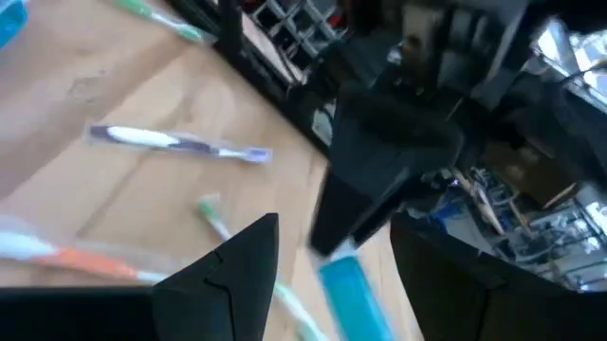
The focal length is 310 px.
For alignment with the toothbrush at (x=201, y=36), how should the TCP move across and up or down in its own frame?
Left: 14.8 centimetres; up: 8.2 centimetres
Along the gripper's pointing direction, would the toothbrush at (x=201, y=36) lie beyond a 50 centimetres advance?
No
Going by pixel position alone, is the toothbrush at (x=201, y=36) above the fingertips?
Yes
